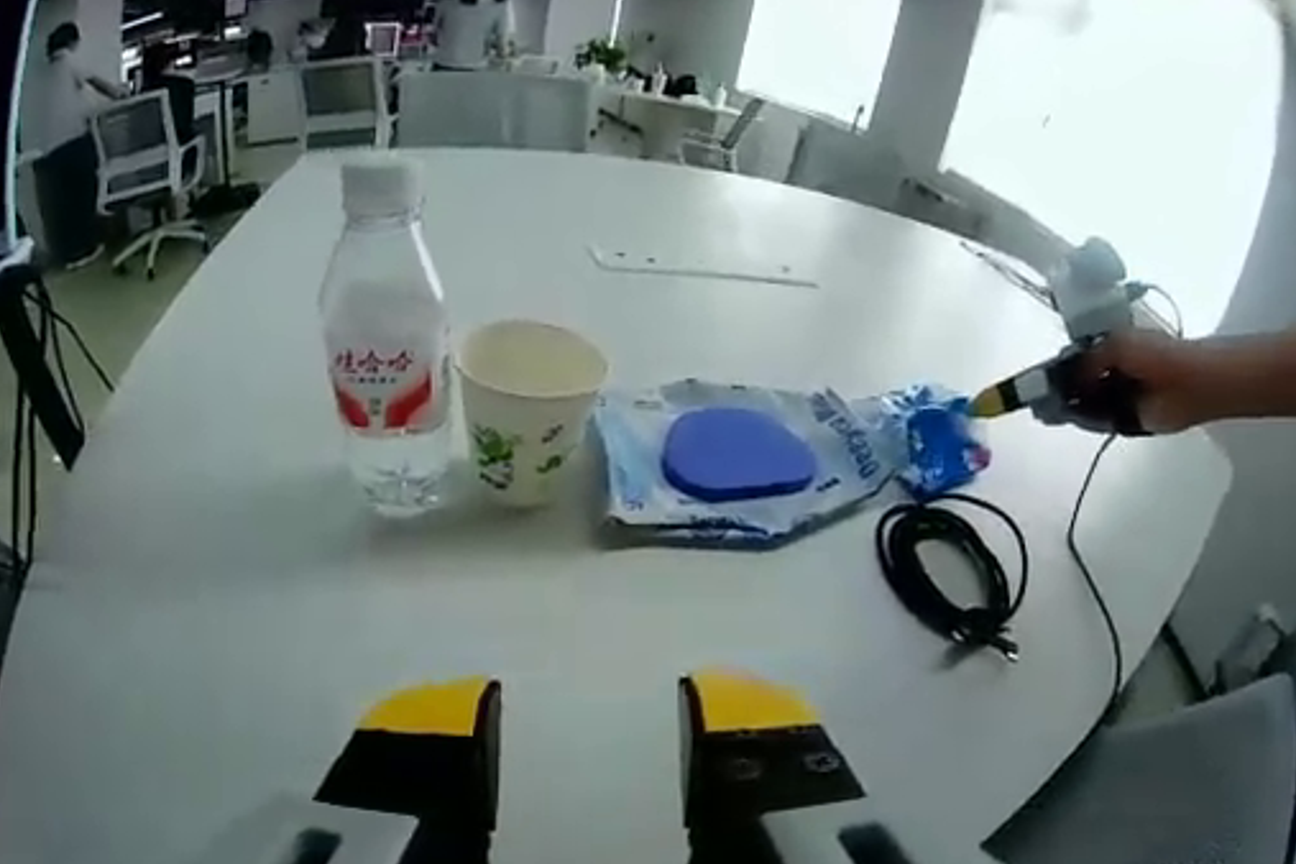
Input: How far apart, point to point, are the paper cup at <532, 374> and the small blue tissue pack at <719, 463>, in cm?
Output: approx. 12.5 centimetres
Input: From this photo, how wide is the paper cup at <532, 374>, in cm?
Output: approx. 6.0 centimetres
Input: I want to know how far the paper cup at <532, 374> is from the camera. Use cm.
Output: approx. 28.0 centimetres
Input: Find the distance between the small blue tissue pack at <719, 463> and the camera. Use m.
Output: approx. 0.320 metres
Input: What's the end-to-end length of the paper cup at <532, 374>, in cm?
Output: approx. 9.0 centimetres
